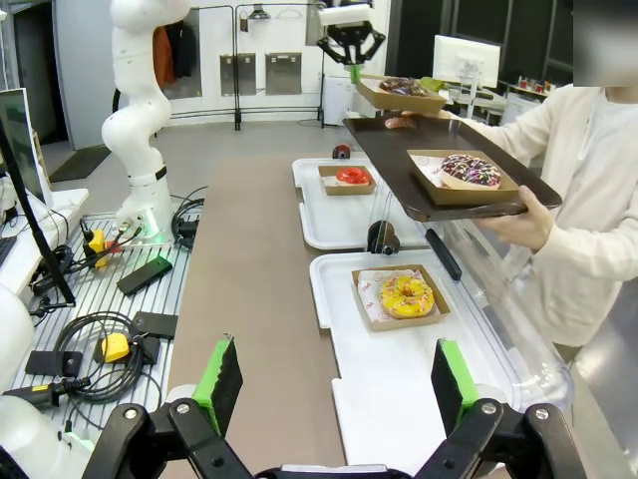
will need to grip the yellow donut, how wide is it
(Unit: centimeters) 8.9
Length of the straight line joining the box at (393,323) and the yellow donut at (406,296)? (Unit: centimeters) 5.7
